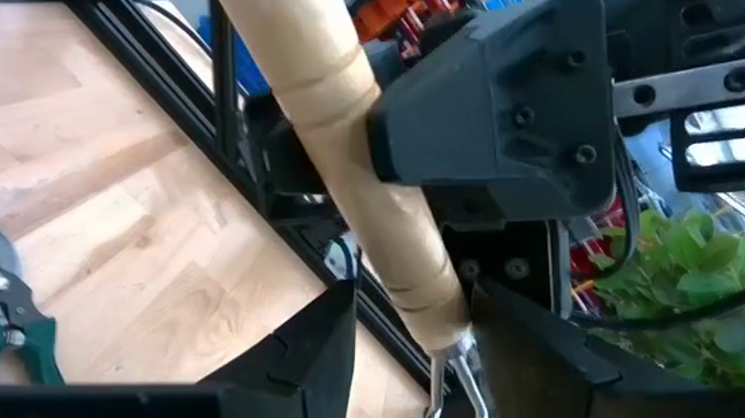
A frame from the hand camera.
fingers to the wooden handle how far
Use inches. around 2.8 inches
